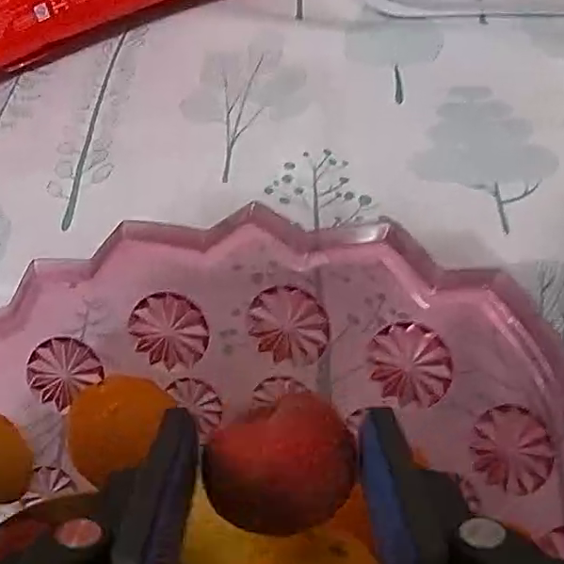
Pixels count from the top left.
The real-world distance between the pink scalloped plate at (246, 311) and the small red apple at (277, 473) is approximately 10.0 centimeters.
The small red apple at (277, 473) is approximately 3.0 centimeters in width.
